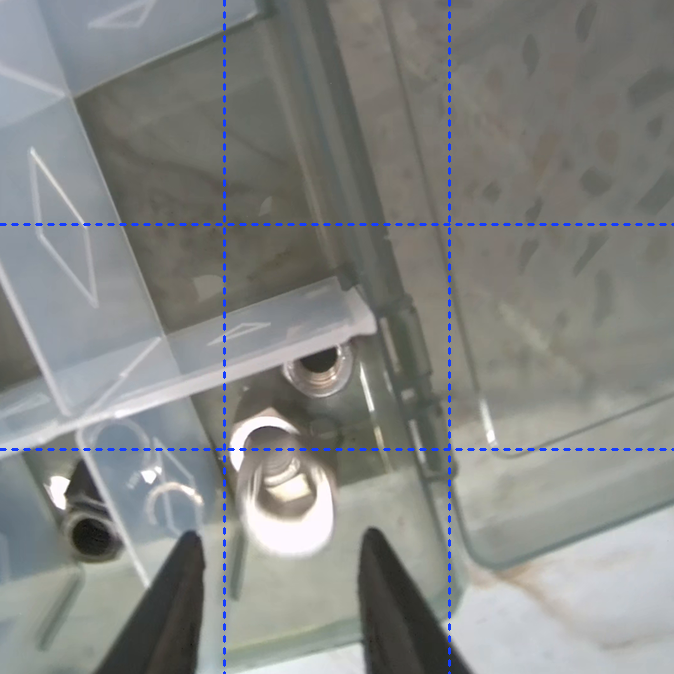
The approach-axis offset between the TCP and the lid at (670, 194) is 6 centimeters.
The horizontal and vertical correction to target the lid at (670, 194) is 11 centimeters right and 6 centimeters up.
